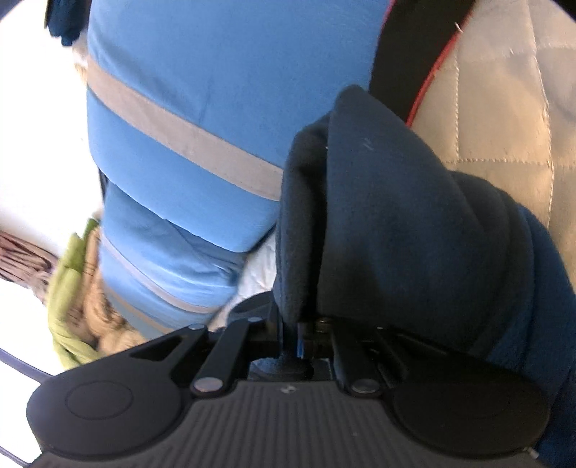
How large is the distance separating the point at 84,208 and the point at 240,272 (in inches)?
36.51

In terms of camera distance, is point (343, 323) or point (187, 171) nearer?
point (343, 323)

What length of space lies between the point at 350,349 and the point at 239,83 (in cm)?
19.4

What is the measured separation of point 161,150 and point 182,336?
24.6 cm

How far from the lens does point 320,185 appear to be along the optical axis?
0.11 metres

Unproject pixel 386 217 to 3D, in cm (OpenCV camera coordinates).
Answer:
(3.4, -0.9, 8.9)

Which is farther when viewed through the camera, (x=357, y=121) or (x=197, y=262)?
(x=197, y=262)

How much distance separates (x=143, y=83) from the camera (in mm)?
198

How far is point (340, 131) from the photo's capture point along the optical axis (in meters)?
0.10

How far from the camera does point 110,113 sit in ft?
0.82

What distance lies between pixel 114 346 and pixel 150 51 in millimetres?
928

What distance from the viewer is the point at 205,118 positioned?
0.694 ft

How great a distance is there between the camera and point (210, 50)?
16.0cm

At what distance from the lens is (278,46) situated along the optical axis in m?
0.15

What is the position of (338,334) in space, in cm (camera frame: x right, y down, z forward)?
(1.7, 3.0, 8.4)

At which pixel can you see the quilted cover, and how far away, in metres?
[504, 126], 0.072 metres

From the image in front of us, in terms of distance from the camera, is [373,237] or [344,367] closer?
[344,367]

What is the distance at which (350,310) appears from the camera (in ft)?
0.33
